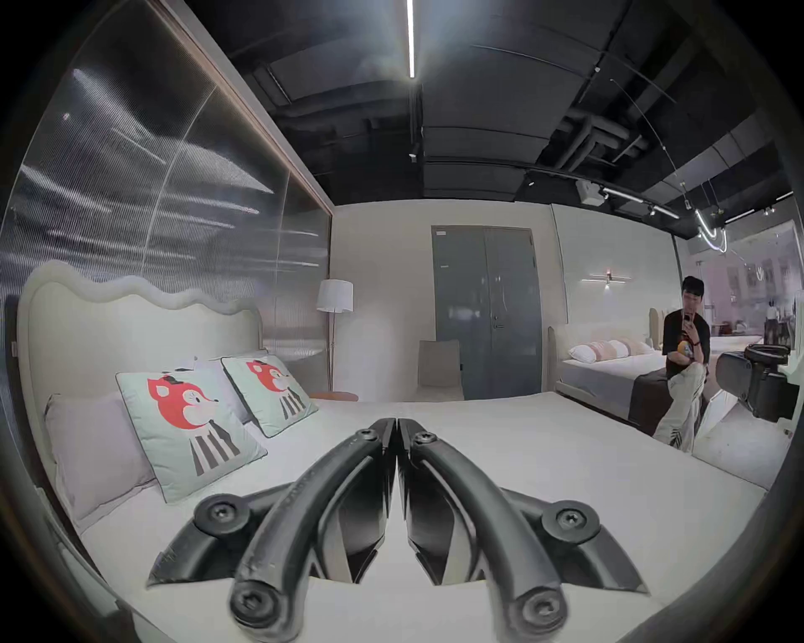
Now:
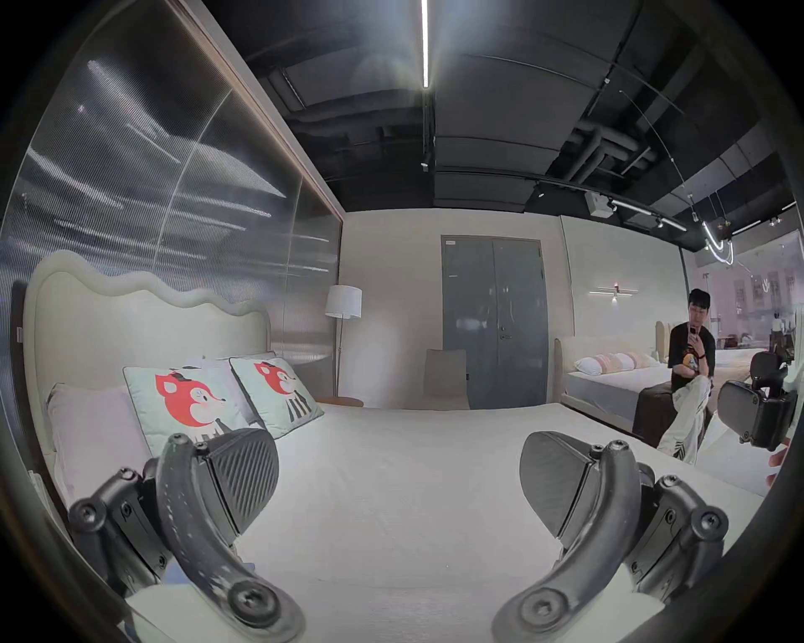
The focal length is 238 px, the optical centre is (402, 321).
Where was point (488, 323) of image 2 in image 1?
[481, 312]
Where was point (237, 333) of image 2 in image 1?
[228, 332]
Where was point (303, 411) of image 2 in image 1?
[297, 408]
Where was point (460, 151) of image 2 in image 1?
[449, 141]
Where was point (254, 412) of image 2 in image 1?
[248, 411]
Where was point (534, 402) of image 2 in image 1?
[529, 391]
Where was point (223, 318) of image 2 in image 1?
[214, 318]
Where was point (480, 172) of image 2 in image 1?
[469, 162]
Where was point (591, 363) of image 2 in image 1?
[585, 351]
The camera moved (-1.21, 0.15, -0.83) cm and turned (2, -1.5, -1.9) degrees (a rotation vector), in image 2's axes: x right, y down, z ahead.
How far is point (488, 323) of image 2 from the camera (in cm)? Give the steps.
Match in image 1: (481, 312)
Lens distortion: small
Without the rotation = (481, 312) rotated by (-2, 1.5, 1.9) degrees = (488, 323)
Shift in x = 488 - 488 = 0 px, too small to triangulate
Depth ≈ 288.8 cm
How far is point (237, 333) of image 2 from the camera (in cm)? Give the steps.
Match in image 1: (228, 332)
Lens distortion: too large to triangulate
Depth ≈ 117.1 cm
